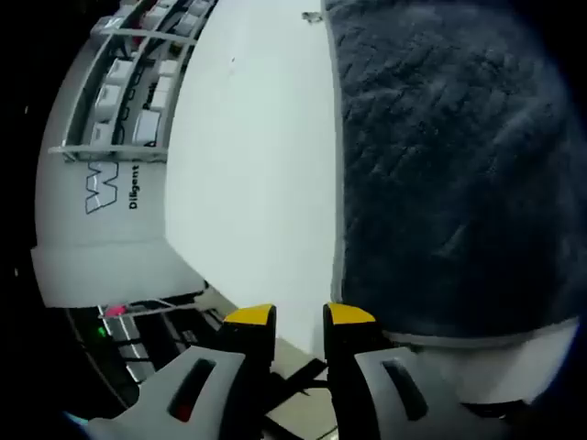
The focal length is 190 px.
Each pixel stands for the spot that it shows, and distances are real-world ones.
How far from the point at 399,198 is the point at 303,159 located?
0.11 metres

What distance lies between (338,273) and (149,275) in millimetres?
2438

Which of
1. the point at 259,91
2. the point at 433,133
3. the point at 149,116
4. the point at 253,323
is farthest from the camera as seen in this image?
the point at 149,116

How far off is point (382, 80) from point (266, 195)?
0.18m

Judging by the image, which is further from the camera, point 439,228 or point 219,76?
point 219,76

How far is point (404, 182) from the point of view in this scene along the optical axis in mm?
126

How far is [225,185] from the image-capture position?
31.0 cm

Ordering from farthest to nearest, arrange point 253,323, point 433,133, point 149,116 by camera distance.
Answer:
1. point 149,116
2. point 433,133
3. point 253,323

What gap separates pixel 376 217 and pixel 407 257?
0.129ft

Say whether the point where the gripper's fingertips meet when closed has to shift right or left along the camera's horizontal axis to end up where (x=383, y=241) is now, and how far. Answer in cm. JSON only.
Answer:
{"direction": "right", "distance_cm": 6.9}

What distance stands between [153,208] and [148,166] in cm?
52.9

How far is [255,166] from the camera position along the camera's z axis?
0.25 metres

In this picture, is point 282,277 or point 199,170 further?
point 199,170

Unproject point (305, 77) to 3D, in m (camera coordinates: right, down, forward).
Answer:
(0.010, -0.167, 0.185)

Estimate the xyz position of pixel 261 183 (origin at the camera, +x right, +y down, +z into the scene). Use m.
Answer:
(-0.045, -0.046, 0.243)

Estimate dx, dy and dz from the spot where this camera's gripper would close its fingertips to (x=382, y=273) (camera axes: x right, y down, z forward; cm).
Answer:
(6.9, -0.8, 1.5)

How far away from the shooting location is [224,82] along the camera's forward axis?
32.6 cm

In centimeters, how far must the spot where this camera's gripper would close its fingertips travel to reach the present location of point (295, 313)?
11.0

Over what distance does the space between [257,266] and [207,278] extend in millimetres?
210

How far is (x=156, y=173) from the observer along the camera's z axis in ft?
6.20

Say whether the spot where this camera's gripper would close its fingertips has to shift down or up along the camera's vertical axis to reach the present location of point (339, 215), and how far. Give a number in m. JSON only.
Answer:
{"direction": "up", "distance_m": 0.054}

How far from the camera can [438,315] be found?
105mm

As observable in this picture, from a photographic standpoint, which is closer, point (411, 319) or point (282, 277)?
point (411, 319)

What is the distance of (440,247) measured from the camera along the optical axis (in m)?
0.11

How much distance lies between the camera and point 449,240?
104 millimetres

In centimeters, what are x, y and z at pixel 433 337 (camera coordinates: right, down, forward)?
(10.9, 9.4, 10.6)

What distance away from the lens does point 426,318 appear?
0.366ft
